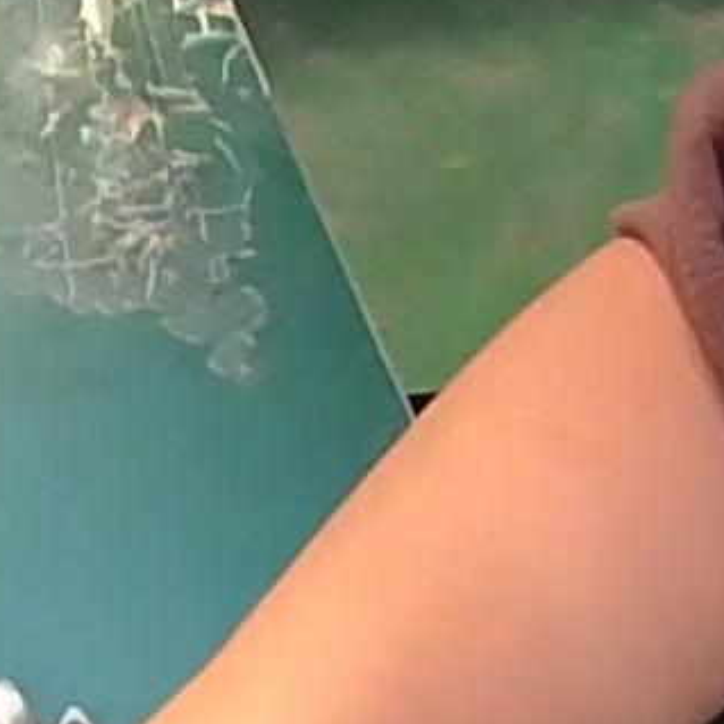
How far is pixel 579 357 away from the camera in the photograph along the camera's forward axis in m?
0.325

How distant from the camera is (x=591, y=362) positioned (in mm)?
323

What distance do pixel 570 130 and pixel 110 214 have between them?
1193mm

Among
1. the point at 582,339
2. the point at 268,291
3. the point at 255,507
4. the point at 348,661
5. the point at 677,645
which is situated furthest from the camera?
the point at 268,291

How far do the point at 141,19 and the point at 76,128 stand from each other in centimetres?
6.2

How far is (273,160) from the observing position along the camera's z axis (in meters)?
0.451

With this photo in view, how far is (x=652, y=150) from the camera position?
1557 mm

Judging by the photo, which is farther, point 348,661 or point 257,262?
point 257,262

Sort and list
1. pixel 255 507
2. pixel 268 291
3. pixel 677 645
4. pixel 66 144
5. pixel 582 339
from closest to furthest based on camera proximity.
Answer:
1. pixel 677 645
2. pixel 582 339
3. pixel 255 507
4. pixel 268 291
5. pixel 66 144

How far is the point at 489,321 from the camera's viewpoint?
1.423 meters

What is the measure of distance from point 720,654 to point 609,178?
4.139 feet

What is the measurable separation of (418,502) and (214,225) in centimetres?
16.1

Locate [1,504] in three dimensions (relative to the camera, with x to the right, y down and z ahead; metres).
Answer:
(-0.095, 0.038, 0.370)

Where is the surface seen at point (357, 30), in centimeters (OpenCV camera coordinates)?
(-0.4, -37.9, 160.4)

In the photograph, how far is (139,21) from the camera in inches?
19.57

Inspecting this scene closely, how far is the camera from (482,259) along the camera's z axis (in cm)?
145.5

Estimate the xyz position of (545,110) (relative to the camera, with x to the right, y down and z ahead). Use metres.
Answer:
(0.205, -0.282, 1.592)

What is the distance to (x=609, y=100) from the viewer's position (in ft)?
5.250

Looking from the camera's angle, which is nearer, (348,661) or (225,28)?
(348,661)

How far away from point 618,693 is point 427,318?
43.16 inches

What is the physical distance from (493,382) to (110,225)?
0.158 m

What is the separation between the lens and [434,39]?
1633 mm

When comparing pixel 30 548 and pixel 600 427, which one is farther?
pixel 30 548
